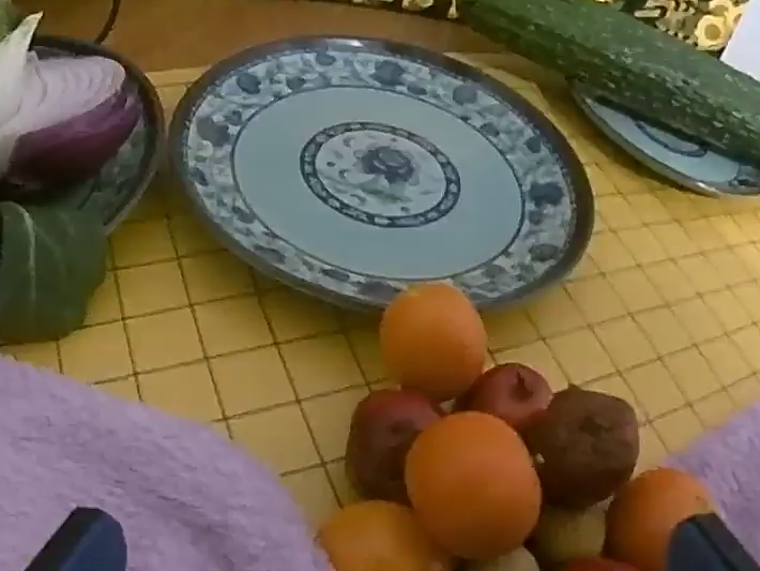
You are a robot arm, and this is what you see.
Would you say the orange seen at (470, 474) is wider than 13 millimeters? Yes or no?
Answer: yes
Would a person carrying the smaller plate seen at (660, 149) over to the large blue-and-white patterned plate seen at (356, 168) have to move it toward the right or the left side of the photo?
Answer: left
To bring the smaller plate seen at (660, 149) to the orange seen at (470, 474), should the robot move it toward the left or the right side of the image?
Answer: left
